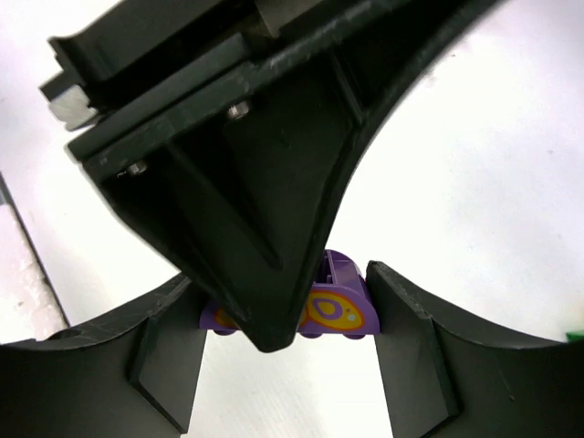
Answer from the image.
**depth of the spot at column 32, row 179**
I'd estimate 373 mm.

**At what distance from the camera does the spot at column 569, row 163 appear?**
344 mm.

**For this image, is the spot at column 256, row 413 less than 100 mm away from the camera?**
no

**Depth check: which is nearer the camera, the spot at column 515, row 26 or the spot at column 497, row 230?**
Closer: the spot at column 497, row 230

**Depth of the spot at column 311, row 322 from the viewer?**
Estimated at 124 mm.

**Guess how far the spot at column 474, row 53 is from the lens.**
Its depth is about 379 mm.

